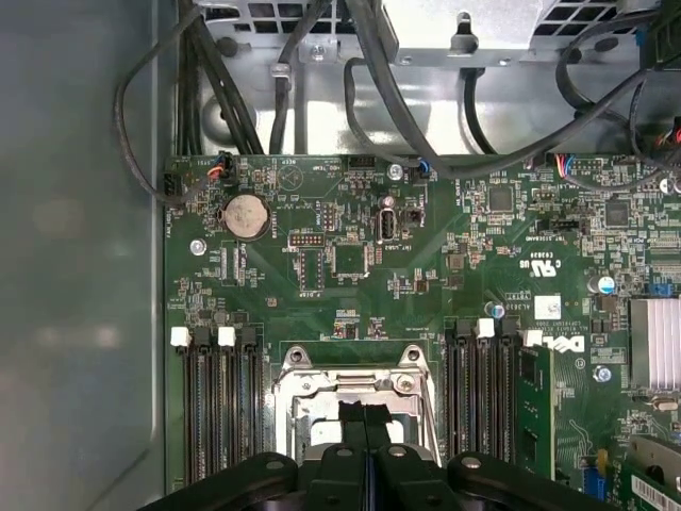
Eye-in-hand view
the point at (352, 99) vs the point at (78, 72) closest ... the point at (78, 72)
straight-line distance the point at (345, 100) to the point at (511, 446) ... 7.5 inches
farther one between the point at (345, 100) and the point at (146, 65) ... the point at (345, 100)
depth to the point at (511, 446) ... 7.9 inches
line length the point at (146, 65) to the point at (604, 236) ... 9.1 inches
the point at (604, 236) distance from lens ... 8.2 inches
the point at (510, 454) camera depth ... 7.8 inches
